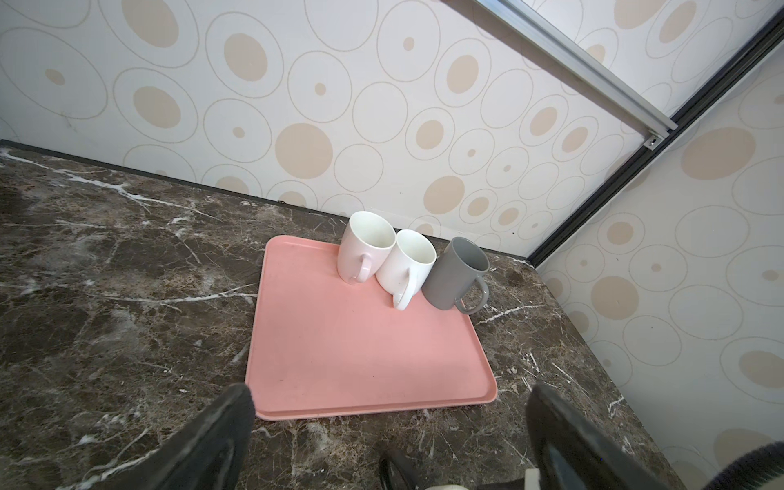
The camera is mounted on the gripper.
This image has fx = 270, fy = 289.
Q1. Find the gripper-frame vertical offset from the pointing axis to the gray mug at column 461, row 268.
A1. The gripper's vertical error to the gray mug at column 461, row 268, expressed in its own frame, is 15.6 cm down.

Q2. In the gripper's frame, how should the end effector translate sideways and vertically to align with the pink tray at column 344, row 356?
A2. Shift 5.9 cm to the left and 21.5 cm down.

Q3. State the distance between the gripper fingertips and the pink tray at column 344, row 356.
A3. 31.1 cm away.

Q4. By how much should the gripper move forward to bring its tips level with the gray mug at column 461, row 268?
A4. Around 33.9 cm to go.

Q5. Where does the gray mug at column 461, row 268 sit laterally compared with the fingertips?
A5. 12.9 cm to the right, more or less.

